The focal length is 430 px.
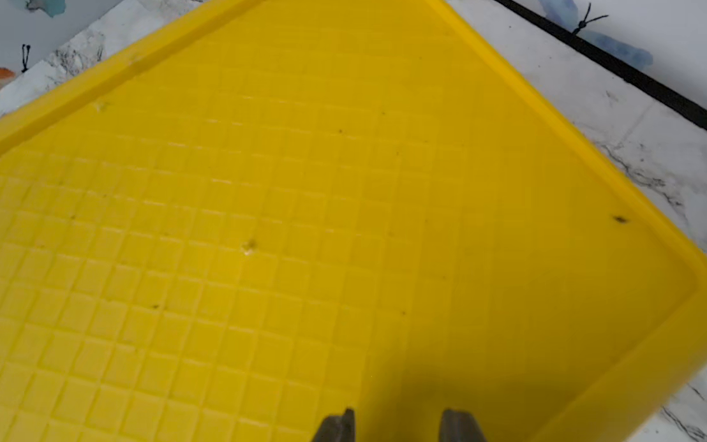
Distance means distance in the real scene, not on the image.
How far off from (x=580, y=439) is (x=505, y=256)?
0.145 feet

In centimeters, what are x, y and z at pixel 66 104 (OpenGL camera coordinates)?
(-9.8, 3.8, -15.4)

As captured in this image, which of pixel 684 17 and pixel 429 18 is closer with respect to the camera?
pixel 429 18

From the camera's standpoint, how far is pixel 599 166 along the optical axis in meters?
0.12

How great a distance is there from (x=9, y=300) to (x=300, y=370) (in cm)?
9.0

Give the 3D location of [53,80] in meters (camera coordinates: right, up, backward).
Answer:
(-0.312, 0.139, -0.468)

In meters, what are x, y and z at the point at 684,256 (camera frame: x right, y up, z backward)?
(0.088, -0.009, -0.108)

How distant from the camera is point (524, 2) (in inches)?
16.59

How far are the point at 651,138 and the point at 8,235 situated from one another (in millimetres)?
425

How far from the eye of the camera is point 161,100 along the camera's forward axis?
0.15 metres

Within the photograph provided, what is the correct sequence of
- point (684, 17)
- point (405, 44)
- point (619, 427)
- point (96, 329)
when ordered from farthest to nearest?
point (684, 17)
point (405, 44)
point (96, 329)
point (619, 427)

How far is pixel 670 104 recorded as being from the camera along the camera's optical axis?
0.37m

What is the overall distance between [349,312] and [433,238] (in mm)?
31

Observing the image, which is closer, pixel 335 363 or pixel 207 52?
pixel 335 363

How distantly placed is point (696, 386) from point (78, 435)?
1.159ft

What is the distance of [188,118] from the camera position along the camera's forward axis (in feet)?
0.49

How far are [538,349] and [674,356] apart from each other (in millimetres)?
32

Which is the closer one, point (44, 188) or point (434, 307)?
point (434, 307)

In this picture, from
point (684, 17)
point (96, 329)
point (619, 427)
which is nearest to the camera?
point (619, 427)

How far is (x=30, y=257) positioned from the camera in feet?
0.45

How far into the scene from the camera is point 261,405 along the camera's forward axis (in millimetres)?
112

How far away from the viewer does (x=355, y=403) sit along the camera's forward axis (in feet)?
0.36

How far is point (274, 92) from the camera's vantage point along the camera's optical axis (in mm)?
148
